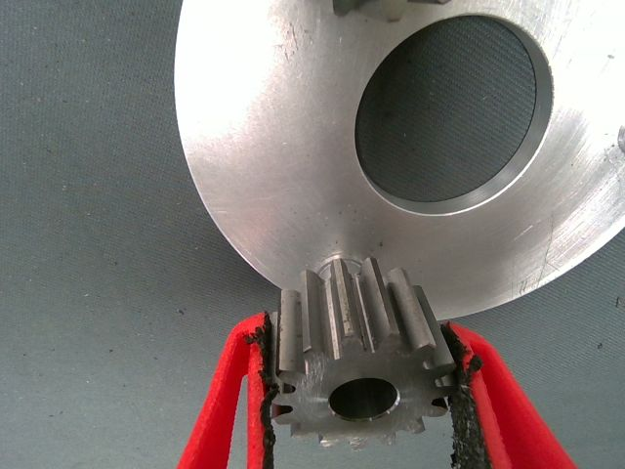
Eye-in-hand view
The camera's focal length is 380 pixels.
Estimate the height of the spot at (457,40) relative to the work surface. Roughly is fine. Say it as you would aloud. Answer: zero centimetres
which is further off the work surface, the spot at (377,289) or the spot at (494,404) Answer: the spot at (494,404)
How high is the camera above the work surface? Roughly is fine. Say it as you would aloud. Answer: ten centimetres
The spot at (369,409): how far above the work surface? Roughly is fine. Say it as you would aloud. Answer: five centimetres
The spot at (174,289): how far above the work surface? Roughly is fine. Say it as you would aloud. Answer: zero centimetres
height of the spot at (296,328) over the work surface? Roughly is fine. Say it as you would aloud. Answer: four centimetres
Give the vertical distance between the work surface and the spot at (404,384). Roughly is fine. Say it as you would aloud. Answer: five centimetres
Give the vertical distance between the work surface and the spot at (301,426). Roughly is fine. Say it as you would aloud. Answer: five centimetres
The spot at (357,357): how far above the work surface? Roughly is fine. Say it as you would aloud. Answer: five centimetres
